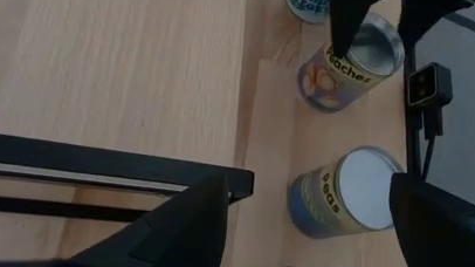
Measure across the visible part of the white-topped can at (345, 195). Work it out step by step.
True span ≈ 6.2 cm
Endpoints: (340, 158), (351, 233)
Apparent span = √((351 - 340)² + (233 - 158)²) = 76 px
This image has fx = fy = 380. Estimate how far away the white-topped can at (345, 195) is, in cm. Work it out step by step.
Depth = focal length · true span / apparent span = 380 · 6.2 / 76 = 31.0 cm
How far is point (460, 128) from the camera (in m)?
1.685
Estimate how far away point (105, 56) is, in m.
0.202
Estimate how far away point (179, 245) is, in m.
0.067
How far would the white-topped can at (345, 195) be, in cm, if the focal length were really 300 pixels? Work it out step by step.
Depth = focal length · true span / apparent span = 300 · 6.2 / 76 = 24.5 cm
